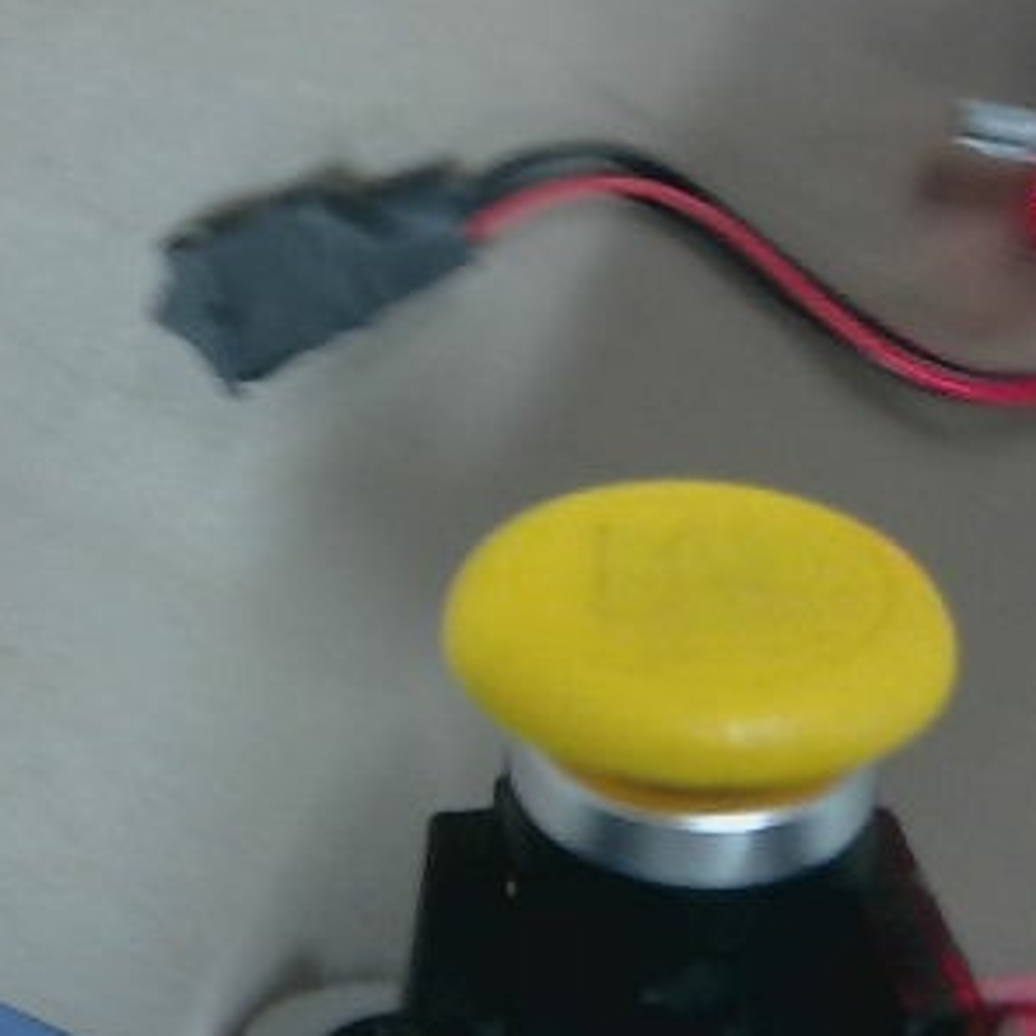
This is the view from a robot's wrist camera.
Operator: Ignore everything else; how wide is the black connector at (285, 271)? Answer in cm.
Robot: Edge to edge, the black connector at (285, 271) spans 1.8 cm.
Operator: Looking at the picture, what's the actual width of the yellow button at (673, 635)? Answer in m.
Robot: The real-world width of the yellow button at (673, 635) is close to 0.044 m.
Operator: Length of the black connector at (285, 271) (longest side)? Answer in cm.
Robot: The longest measurement of the black connector at (285, 271) is around 4.1 cm.
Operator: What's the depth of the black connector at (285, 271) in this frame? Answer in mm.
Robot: The z-distance from the camera to the black connector at (285, 271) is 196 mm.
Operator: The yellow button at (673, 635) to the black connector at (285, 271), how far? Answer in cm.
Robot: distance from the yellow button at (673, 635) to the black connector at (285, 271) is roughly 7.9 cm
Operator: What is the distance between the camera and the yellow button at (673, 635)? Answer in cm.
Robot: In camera coordinates, the yellow button at (673, 635) has a depth of 13.8 cm.
